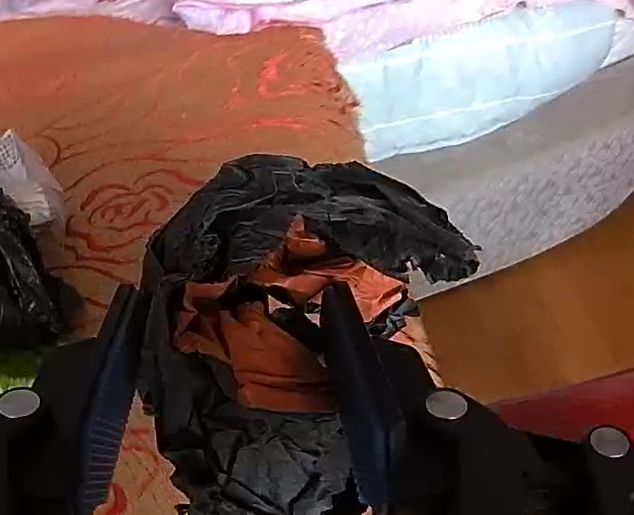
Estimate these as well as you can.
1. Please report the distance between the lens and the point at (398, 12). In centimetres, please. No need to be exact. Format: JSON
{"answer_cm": 64}
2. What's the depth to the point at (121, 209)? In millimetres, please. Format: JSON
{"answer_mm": 237}
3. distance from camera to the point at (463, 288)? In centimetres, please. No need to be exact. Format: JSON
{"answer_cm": 93}
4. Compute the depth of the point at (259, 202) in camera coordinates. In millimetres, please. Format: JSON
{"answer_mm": 113}
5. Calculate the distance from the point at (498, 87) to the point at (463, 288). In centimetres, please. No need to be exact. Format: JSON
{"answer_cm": 35}
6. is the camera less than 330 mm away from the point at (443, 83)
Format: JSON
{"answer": false}
